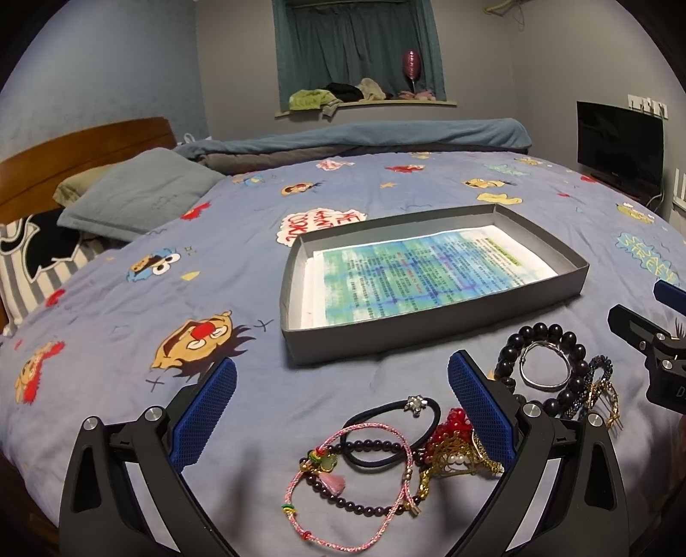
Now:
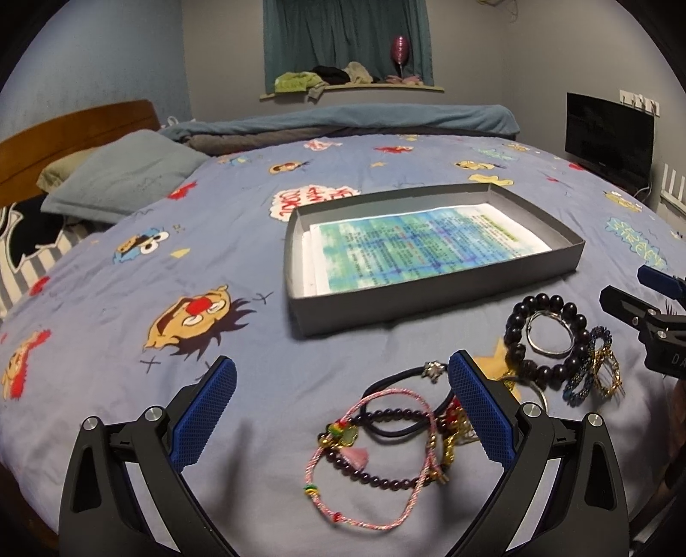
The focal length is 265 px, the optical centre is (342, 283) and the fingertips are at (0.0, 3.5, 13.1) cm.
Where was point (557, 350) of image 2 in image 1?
[551, 383]
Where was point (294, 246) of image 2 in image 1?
[295, 274]
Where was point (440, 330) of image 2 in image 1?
[430, 362]
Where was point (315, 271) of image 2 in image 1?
[314, 299]
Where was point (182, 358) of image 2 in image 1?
[184, 380]
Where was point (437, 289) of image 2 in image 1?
[432, 321]
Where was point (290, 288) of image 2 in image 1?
[285, 319]
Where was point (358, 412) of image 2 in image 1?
[338, 441]
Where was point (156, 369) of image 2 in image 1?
[159, 389]
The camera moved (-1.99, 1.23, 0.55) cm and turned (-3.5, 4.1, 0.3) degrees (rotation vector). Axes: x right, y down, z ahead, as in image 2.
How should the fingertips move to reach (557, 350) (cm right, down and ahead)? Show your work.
In image 1: (551, 383)
Lens distortion: too large to triangulate
Depth by eye ≈ 14.7 cm
Right of the camera ≈ 16.3 cm
Down from the camera ≈ 5.1 cm
From the fingertips = (right, down, depth) − fingertips = (16.3, 5.1, 14.7) − (0.0, 3.5, 13.1) = (16.3, 1.6, 1.6) cm
Between the fingers? no
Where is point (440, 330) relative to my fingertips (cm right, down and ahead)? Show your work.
In image 1: (430, 362)
Lens distortion: small
Without the rotation = (430, 362) rotated by (3.5, -4.1, -0.3) degrees = (409, 343)
Shift in x = 409 − 440 = -31 px
Pixels from centre = 409 − 342 = 67 px
Depth = (focal length × move right − pixels from centre × move ahead) / shift = (265 × (-1.99) − 67 × 0.55) / (-31) = (-527.35 − 36.85) / (-31) = -564.2 / (-31) = 18.2 cm
Right of the camera ≈ 7.1 cm
Down from the camera ≈ 3.4 cm
From the fingertips = (right, down, depth) − fingertips = (7.1, 3.4, 18.2) − (0.0, 3.5, 13.1) = (7.1, -0.1, 5.1) cm
Between the fingers? no
